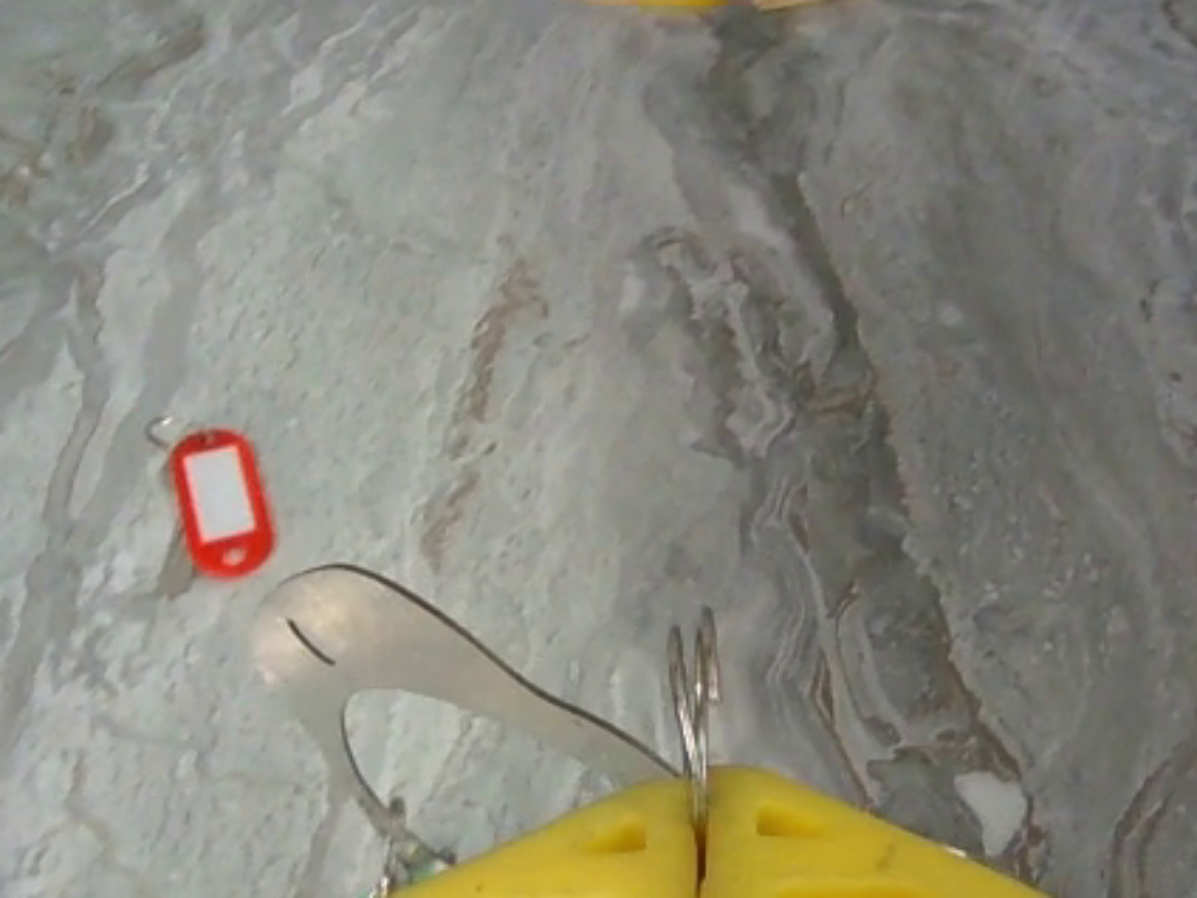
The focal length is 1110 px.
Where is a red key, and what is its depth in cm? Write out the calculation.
Position in the image: (221, 504)
Edge pixels: (183, 512), (265, 492)
Size in the image = √((265 - 183)² + (512 - 492)²) = 84 px
Real size ≈ 2.2 cm
Depth = focal length × real size / size in the image = 1110 × 2.2 / 84 = 29.1 cm
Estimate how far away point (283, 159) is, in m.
0.40
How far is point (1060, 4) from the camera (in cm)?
55.3
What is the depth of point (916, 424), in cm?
36.7
